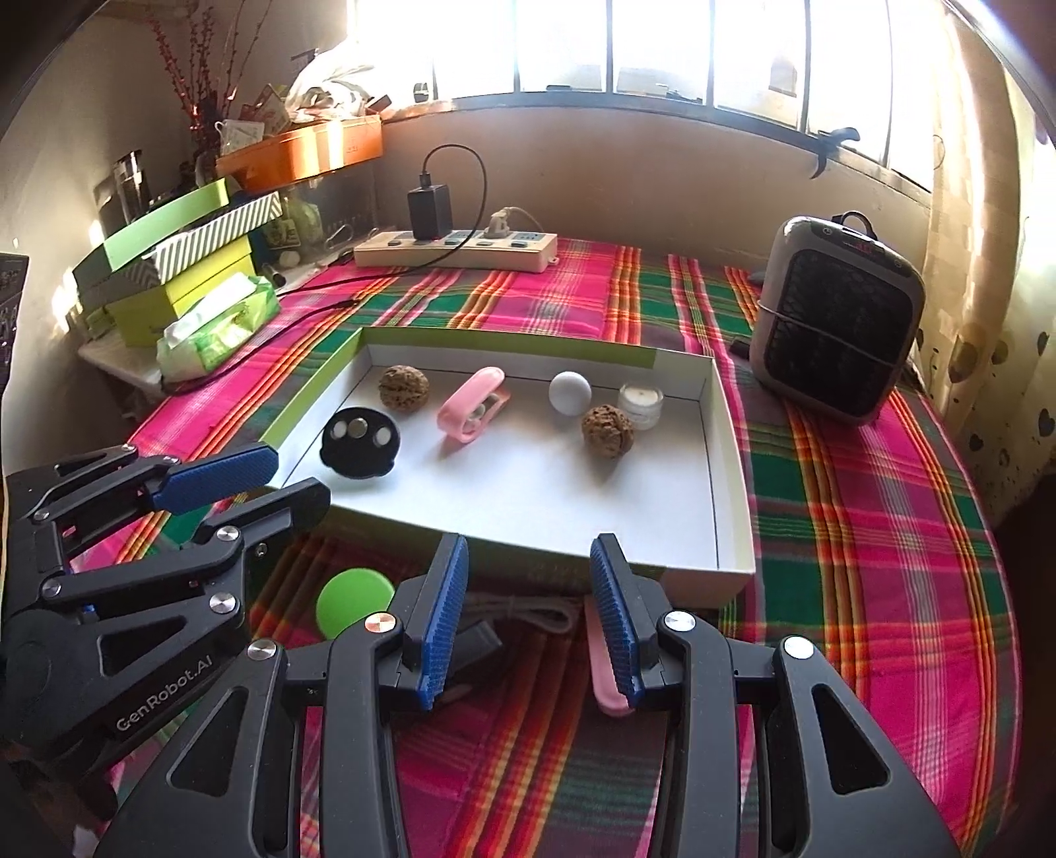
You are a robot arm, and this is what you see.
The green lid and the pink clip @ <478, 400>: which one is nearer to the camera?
That's the green lid.
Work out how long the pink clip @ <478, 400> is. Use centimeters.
Roughly 4.7 cm at its longest.
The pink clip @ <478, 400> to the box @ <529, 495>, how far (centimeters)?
The distance is about 6.0 cm.
